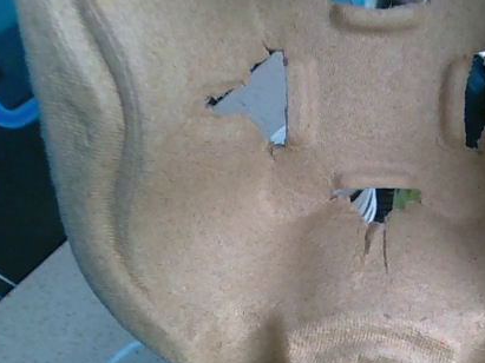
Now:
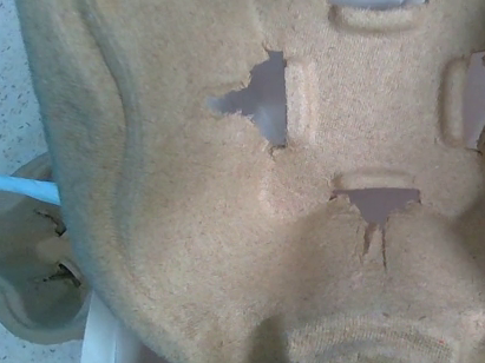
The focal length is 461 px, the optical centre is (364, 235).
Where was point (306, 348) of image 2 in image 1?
moved
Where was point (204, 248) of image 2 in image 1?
moved
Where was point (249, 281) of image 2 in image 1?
moved
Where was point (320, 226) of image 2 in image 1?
moved
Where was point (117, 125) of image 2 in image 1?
moved
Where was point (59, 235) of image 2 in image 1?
out of view
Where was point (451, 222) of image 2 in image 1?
moved
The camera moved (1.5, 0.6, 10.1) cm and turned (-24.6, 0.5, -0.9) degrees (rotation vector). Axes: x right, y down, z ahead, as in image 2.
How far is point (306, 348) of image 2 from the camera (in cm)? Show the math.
In image 1: it moved, so can't triangulate
Estimated depth ≈ 8.3 cm
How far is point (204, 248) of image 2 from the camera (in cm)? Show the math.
In image 1: it moved, so can't triangulate
Estimated depth ≈ 9.0 cm
